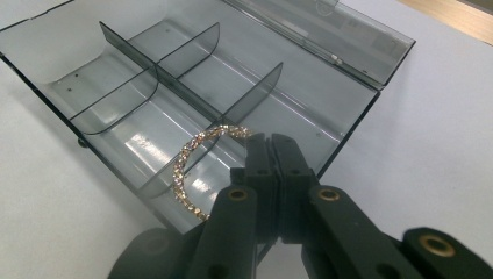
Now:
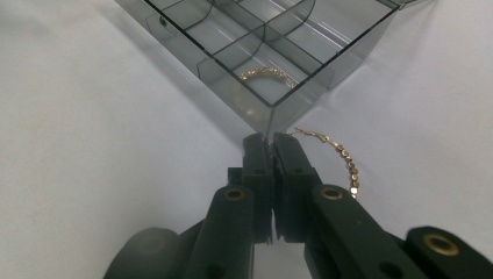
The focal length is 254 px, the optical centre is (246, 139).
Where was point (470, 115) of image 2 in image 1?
[465, 201]
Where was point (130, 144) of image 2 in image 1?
out of view
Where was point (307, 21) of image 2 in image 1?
[272, 92]
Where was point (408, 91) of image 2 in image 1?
[395, 175]
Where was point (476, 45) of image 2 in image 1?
[456, 105]
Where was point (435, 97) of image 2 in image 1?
[425, 179]
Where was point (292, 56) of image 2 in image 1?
hidden
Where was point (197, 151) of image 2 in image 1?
out of view
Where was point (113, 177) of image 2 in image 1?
out of view
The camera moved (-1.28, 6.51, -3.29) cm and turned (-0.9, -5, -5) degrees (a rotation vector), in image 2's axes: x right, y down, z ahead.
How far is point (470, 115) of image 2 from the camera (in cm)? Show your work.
Same point in image 1: (465, 201)
Lens distortion: small
With the camera's turn undone = (465, 201) rotated by (0.9, 5, 5) degrees = (499, 223)
Disparity in y = 223 - 115 = 108 px
Pixels from centre = 223 - 139 = 84 px
Depth = (focal length * move down - pixels from centre * move ahead) / disparity = (254 * 6.51 - 84 * (-3.29)) / 108 = (1653.54 - (-276.36)) / 108 = 1929.9 / 108 = 17.9 cm
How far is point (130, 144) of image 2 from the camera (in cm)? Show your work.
Same point in image 1: out of view, so can't triangulate
Depth ≈ 15.7 cm
